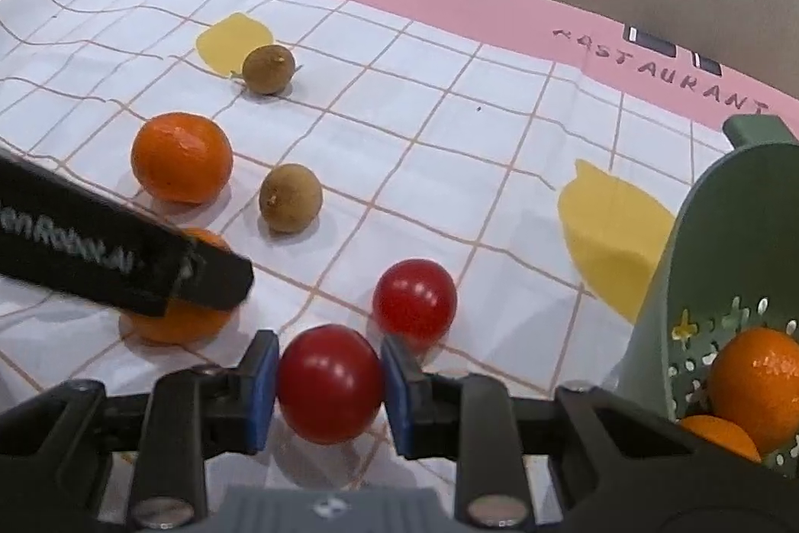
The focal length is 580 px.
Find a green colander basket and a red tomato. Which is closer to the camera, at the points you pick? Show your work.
Green colander basket: at (787, 237), depth ≈ 17.6 cm
Red tomato: at (330, 374), depth ≈ 13.0 cm
Depths: 13.0 < 17.6
Closer: red tomato
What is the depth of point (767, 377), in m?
0.144
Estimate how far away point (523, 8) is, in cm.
38.8
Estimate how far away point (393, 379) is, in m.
0.119
